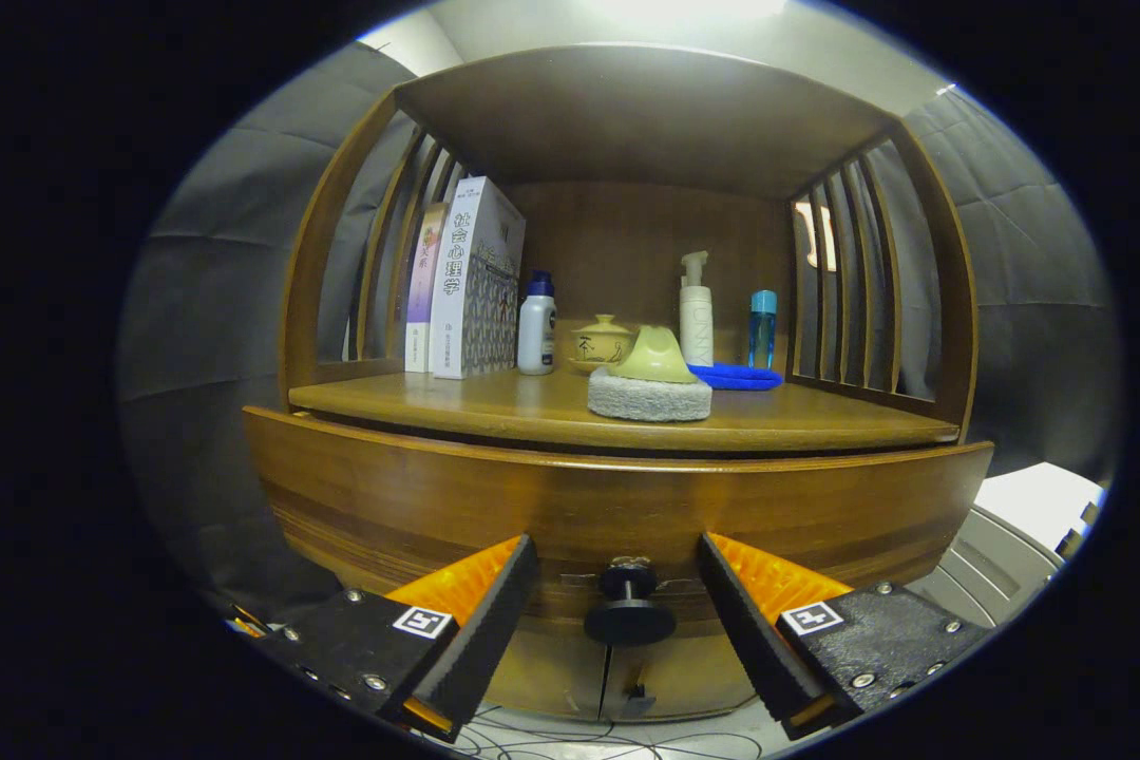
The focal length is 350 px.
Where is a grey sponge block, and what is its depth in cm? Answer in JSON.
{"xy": [621, 397], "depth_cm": 19.3}
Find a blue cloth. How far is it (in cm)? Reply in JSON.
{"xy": [724, 376], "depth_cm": 35.8}
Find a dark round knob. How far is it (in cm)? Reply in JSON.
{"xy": [630, 621], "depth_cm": 10.8}
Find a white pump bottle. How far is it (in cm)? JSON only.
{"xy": [696, 297], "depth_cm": 42.5}
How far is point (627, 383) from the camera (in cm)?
19.3
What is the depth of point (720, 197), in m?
0.480
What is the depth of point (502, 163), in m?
0.401
